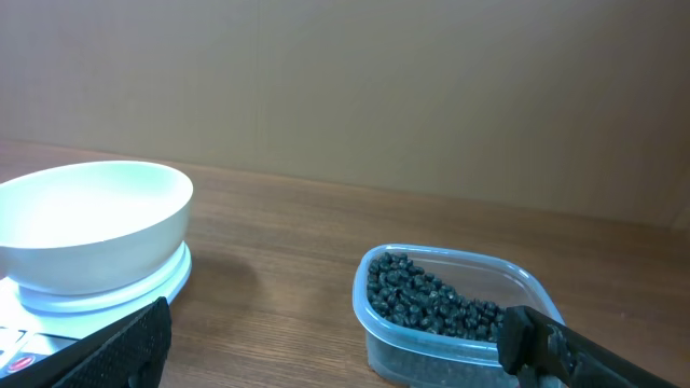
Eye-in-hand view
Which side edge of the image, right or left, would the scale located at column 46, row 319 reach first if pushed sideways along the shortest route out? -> left
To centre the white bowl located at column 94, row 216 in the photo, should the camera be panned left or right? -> left
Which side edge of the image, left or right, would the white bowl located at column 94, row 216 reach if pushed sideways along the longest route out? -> right
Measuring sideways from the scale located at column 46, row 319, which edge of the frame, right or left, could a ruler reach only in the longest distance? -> right
